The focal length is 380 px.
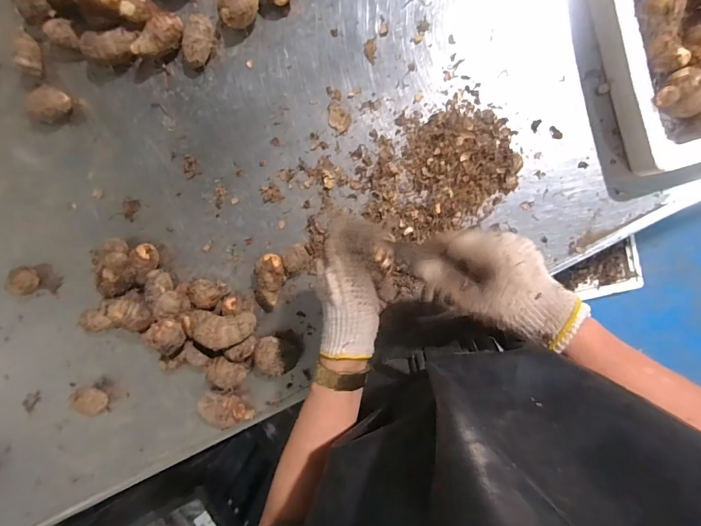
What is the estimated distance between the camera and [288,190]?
548 mm

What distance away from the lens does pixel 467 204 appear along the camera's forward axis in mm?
516

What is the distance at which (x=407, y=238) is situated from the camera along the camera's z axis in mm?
532

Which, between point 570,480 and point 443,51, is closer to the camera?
point 570,480

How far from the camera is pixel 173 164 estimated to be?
564 mm

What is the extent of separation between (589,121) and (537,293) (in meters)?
0.300

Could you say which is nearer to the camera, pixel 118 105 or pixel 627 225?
pixel 627 225

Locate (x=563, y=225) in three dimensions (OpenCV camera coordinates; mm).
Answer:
(283, -50, 507)

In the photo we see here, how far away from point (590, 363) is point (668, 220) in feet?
3.835

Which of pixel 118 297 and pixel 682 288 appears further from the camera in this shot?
pixel 682 288

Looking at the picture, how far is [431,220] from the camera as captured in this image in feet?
1.694

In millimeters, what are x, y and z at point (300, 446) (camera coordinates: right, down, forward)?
(-47, 175, 364)

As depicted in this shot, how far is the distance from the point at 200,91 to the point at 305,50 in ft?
0.531

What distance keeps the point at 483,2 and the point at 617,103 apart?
0.686 ft

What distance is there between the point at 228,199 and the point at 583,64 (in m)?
0.507

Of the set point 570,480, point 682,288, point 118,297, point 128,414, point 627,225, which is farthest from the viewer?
point 682,288

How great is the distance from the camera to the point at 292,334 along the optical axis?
22.60 inches

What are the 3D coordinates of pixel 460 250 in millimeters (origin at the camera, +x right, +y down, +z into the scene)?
(98, -12, 341)

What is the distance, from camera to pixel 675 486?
8.13 inches

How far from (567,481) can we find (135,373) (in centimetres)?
62.6

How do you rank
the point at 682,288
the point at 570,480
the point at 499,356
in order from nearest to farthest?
1. the point at 570,480
2. the point at 499,356
3. the point at 682,288

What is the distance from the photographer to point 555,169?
1.643 ft

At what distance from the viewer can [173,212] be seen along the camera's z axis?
1.895ft
